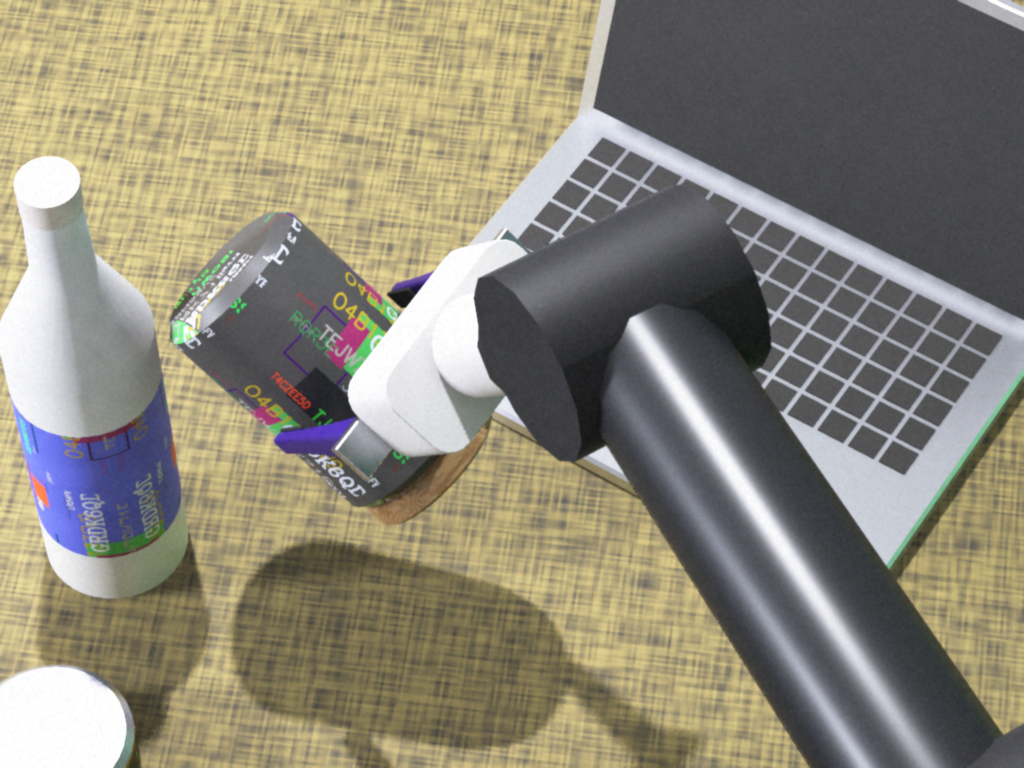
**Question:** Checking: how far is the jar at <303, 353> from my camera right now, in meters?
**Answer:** about 1.50 m

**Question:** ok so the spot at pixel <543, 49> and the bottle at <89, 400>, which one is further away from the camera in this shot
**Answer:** the spot at pixel <543, 49>

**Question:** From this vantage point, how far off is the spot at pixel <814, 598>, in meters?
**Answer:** about 1.13 m

